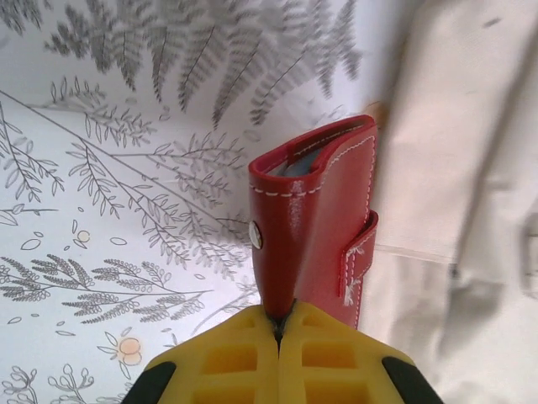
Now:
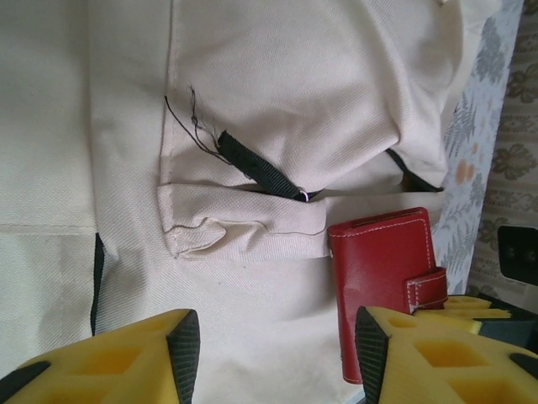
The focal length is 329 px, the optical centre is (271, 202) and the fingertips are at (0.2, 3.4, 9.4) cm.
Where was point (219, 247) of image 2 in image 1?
out of view
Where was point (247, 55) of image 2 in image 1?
out of view
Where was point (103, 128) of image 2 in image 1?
[498, 188]
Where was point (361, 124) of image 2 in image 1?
out of view
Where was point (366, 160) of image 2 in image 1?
out of view
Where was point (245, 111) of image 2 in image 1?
out of view
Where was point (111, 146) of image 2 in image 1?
[501, 203]
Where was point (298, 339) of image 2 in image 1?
out of view
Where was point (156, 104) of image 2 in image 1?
out of view
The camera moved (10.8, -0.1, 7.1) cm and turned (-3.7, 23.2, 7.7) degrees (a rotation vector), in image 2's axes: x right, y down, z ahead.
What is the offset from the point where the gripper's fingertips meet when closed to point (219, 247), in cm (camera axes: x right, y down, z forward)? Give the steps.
Match in image 1: out of view, so can't triangulate
Depth by eye ≈ 15.2 cm
Right of the camera = (x − centre x) × depth / focal length = (219 − 271) × 15.2 / 329 = -2.4 cm
Down from the camera = (y − centre y) × depth / focal length = (247 − 202) × 15.2 / 329 = 2.1 cm
Offset = (right, down, depth) − fingertips = (-2.4, 2.1, 15.2) − (0.2, 3.4, 9.4) = (-2.6, -1.3, 5.8) cm
Would the fingertips close on that exact spot? no
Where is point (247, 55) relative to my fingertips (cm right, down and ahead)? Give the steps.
Match in image 1: out of view, so can't triangulate
Depth by eye ≈ 13.5 cm
Right of the camera = (x − centre x) × depth / focal length = (247 − 271) × 13.5 / 329 = -1.0 cm
Down from the camera = (y − centre y) × depth / focal length = (55 − 202) × 13.5 / 329 = -6.0 cm
Offset = (right, down, depth) − fingertips = (-1.0, -6.0, 13.5) − (0.2, 3.4, 9.4) = (-1.2, -9.4, 4.1) cm
Would the fingertips close on that exact spot? no
